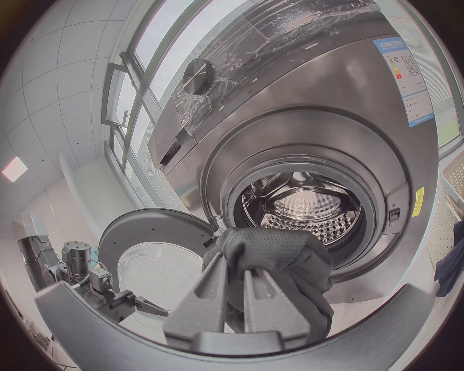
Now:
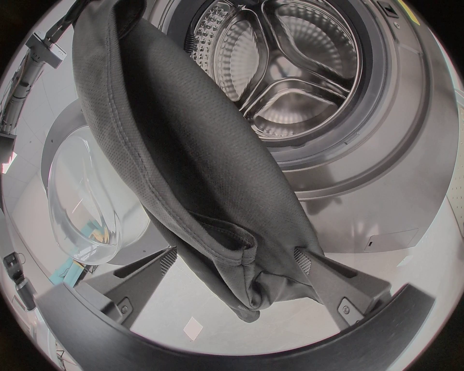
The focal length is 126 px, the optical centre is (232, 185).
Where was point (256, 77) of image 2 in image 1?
[280, 178]
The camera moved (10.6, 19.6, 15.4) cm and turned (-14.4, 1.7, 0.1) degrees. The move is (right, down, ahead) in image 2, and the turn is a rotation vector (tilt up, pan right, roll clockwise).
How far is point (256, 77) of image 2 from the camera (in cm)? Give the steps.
Match in image 1: (280, 178)
Lens distortion: too large to triangulate
Depth by eye ≈ 32.2 cm
